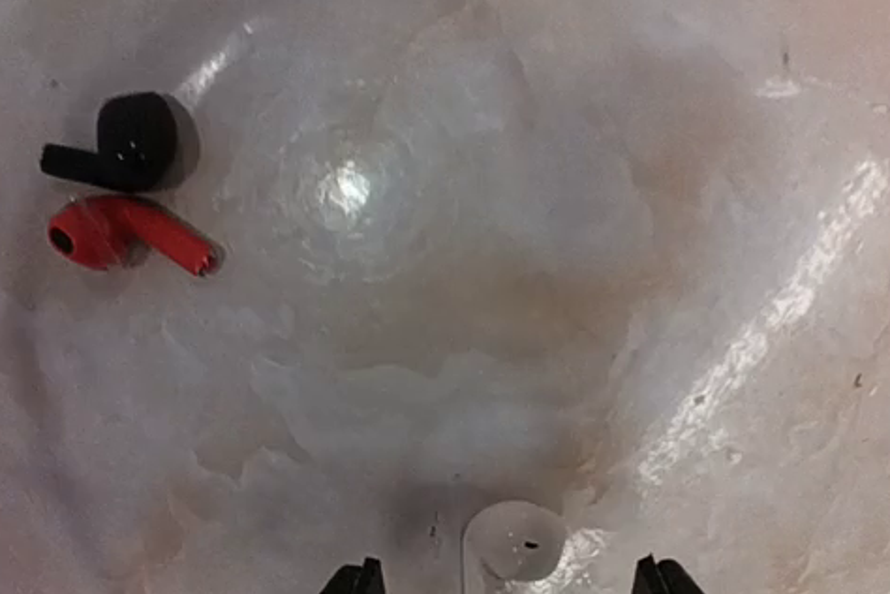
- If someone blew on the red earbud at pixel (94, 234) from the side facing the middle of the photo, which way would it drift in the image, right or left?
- Left
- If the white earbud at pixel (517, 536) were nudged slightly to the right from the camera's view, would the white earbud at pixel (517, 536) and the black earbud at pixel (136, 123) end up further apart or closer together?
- Further apart
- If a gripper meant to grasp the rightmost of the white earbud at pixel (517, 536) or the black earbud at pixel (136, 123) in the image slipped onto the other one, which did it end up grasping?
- The black earbud
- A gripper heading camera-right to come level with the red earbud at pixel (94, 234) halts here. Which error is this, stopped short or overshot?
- Overshot
